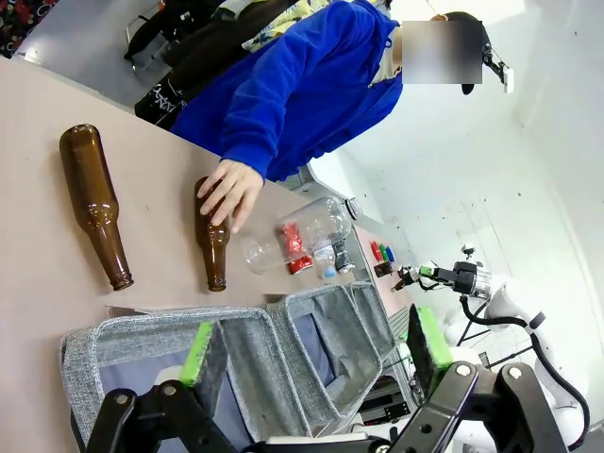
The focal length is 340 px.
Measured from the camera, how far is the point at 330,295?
76.0 centimetres

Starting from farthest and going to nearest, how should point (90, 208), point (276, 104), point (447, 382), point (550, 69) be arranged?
point (550, 69)
point (276, 104)
point (90, 208)
point (447, 382)

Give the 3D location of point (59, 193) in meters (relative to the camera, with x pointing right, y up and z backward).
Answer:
(-0.275, 0.043, -0.316)

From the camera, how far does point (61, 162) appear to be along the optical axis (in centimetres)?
32.8

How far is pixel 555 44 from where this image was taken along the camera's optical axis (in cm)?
156.8

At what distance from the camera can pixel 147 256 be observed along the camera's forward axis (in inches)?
16.22

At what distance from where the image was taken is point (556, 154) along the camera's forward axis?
7.763 feet

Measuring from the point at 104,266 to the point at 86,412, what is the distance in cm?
15.9

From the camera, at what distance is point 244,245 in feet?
2.114

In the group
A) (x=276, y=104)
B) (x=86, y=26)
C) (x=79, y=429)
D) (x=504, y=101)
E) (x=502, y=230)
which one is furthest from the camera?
(x=502, y=230)

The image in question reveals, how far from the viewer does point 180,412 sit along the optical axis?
0.082 metres

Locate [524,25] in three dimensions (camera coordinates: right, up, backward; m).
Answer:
(1.483, 1.375, -1.619)

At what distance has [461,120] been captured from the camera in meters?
2.821

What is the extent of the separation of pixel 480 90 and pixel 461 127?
24.11 inches

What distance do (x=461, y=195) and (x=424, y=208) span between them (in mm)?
418

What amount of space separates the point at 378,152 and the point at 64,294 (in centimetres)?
316.4

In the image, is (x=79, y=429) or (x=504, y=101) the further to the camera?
(x=504, y=101)

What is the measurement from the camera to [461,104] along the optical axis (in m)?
2.560

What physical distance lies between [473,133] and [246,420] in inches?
137.12

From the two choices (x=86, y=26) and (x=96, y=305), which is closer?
(x=96, y=305)

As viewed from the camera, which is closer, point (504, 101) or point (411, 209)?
point (504, 101)

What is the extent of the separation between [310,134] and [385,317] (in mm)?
615

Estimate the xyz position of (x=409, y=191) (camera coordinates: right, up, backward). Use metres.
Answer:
(1.115, 0.423, -3.431)
